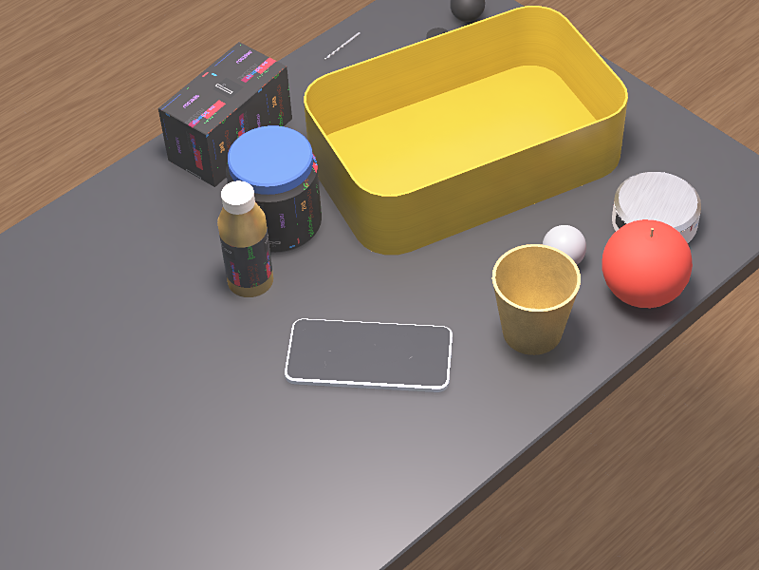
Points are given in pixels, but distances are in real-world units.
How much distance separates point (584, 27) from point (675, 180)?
4.619 ft

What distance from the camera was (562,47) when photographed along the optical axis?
1617 millimetres

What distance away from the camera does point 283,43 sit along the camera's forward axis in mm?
2848

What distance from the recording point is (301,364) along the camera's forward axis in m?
1.401

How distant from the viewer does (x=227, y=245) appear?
141.4 cm

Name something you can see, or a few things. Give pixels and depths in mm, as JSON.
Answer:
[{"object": "ball", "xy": [566, 241], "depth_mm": 1445}, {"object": "phone", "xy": [369, 355], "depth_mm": 1405}]

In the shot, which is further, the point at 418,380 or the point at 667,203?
the point at 667,203

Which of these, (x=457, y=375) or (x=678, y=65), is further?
(x=678, y=65)

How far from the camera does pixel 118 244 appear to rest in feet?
4.972

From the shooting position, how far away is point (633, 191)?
58.75 inches

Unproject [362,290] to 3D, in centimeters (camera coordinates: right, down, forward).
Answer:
(-1.6, 0.5, 146.7)

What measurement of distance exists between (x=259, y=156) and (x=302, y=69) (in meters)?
0.253

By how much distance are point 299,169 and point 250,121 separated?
0.146 m

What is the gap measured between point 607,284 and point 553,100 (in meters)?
0.282

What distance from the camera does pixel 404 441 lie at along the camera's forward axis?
135.3cm

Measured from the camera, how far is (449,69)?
1617 mm

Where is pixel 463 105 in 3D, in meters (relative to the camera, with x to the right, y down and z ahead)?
(0.091, -0.193, 1.625)

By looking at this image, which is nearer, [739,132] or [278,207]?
[278,207]
